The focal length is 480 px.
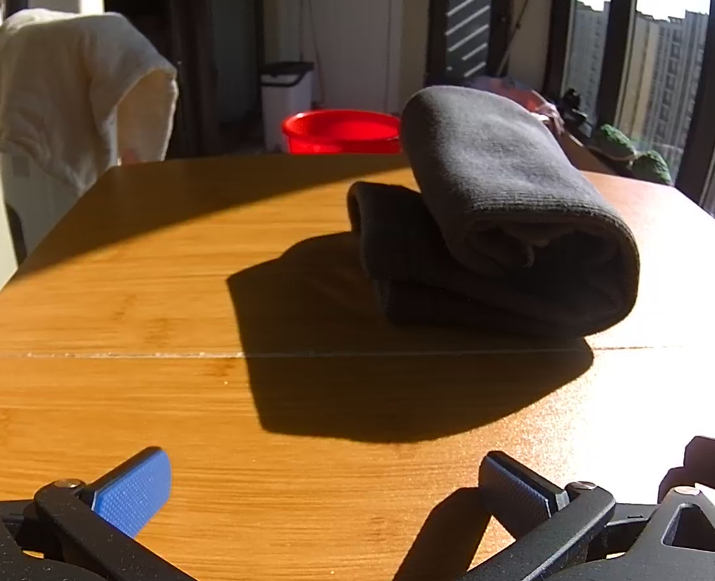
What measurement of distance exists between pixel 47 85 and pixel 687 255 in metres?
0.560

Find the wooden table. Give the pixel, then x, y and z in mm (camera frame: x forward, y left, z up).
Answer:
(130,314), at (219, 112, -10)

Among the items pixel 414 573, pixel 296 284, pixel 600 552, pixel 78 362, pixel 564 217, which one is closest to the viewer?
pixel 600 552

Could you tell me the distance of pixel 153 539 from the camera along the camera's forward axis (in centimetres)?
12.5

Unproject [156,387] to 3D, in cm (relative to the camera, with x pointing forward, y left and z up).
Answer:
(18.1, 8.2, -3.8)

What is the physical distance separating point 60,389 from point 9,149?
1.000ft

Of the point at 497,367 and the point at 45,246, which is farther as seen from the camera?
the point at 45,246

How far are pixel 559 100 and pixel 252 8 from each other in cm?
162.8

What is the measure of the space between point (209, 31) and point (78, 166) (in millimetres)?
1408

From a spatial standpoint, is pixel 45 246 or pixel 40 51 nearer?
pixel 45 246

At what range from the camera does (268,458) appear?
0.157 metres

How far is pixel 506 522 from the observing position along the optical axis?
0.112m

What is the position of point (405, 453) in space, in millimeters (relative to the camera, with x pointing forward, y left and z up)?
(162, -17, -57)

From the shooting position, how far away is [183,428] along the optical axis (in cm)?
16.4

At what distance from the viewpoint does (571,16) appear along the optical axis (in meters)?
2.021

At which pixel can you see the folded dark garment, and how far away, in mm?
(496, 224), 163 mm

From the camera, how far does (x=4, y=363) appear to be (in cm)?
18.4

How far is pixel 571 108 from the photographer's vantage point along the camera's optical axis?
2.067 m

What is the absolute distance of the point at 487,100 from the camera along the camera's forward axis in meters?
0.229
